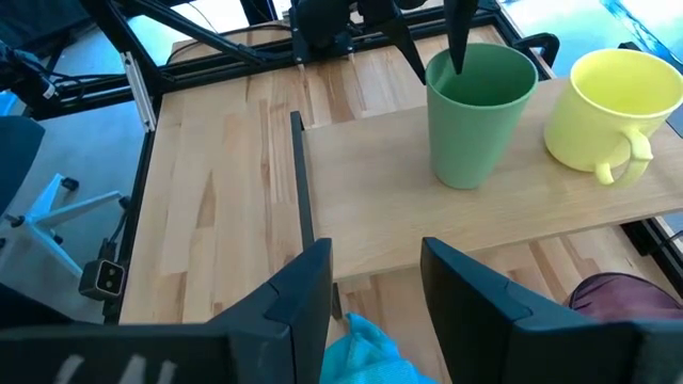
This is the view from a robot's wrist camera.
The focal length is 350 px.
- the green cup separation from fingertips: 20.8 centimeters
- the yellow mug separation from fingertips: 36.0 centimeters
